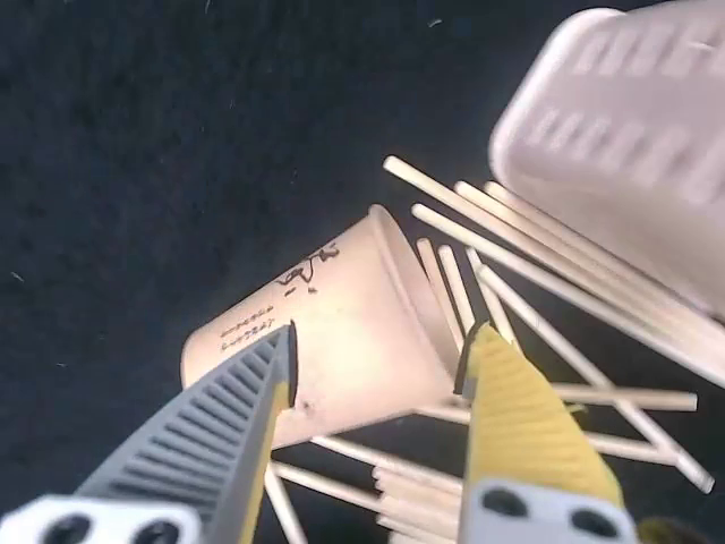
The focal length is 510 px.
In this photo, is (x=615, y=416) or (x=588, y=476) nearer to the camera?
(x=588, y=476)

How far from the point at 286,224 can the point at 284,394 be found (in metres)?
0.098

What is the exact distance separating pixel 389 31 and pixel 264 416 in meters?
0.141

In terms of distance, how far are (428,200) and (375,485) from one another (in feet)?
0.475

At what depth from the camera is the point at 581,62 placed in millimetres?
169

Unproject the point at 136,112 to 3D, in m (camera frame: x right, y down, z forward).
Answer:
(-0.077, -0.054, 0.185)

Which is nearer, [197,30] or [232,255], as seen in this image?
[197,30]

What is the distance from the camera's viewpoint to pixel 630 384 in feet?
0.788

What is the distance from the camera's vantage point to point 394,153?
19.7cm

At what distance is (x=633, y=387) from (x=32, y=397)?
0.269 meters

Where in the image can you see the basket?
(634, 149)

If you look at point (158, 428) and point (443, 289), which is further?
point (443, 289)

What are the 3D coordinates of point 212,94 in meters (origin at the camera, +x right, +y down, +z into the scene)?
(-0.049, -0.061, 0.185)

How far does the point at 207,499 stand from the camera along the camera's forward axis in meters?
0.079

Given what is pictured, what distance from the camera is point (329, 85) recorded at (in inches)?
7.35

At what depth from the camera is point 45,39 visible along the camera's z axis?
177 millimetres

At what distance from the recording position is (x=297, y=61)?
0.184 m

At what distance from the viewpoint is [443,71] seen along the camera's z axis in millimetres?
188
